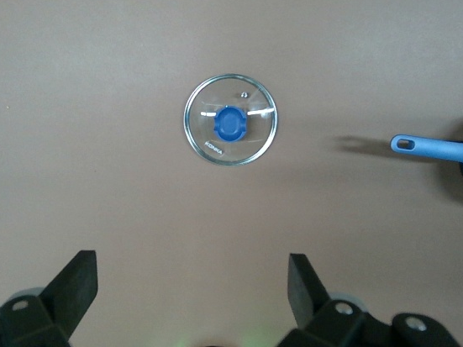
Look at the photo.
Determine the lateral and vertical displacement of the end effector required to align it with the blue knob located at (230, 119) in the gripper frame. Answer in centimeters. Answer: 3.9 right, then 7.7 up
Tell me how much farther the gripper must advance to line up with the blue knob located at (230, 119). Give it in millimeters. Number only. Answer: 399
